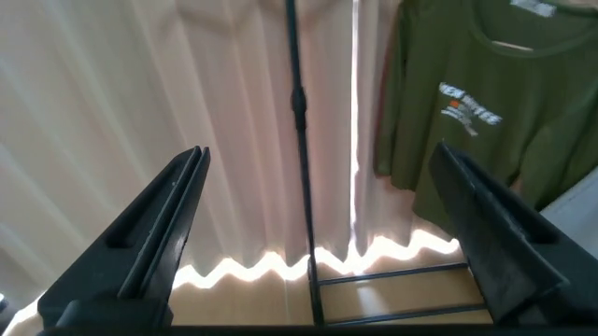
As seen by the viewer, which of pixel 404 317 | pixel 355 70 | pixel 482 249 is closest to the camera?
pixel 482 249

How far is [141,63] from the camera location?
0.65 m

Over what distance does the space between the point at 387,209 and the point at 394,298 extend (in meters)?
0.34

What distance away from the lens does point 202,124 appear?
0.76 metres

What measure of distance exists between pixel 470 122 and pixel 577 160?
0.541ft

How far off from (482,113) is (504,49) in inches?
4.32

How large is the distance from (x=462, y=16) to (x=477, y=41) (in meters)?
0.05

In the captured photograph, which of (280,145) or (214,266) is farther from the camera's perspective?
(214,266)

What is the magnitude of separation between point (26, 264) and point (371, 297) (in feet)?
4.01

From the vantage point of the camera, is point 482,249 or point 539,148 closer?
point 482,249

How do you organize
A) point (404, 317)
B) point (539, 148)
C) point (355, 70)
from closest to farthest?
point (539, 148), point (355, 70), point (404, 317)

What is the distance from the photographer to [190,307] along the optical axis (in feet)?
3.66

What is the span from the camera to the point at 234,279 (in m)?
1.18

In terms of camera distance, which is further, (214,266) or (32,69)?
(214,266)

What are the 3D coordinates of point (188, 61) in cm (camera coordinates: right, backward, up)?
(-23.5, -65.4, 22.9)

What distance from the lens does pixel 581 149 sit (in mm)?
467

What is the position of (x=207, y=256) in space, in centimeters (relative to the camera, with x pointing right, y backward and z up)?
(-32.4, -110.0, -32.3)

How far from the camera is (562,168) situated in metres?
0.50

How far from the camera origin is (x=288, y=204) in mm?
963

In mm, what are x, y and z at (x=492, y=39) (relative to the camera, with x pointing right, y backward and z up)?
(304, -470, 199)

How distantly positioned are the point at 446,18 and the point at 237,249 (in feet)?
3.01

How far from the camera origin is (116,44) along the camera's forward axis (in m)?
0.62

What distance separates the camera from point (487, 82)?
501 mm
